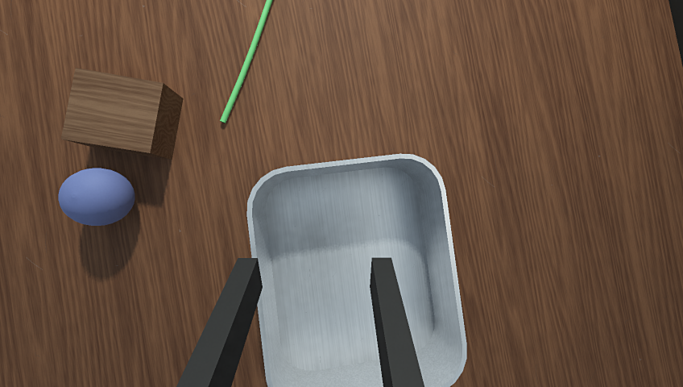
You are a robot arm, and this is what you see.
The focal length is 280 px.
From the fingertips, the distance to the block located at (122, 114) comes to 17.4 cm.
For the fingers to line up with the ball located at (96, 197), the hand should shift 14.4 cm to the left.
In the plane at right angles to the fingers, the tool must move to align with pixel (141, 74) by 14.3 cm to the left and 7.1 cm up.
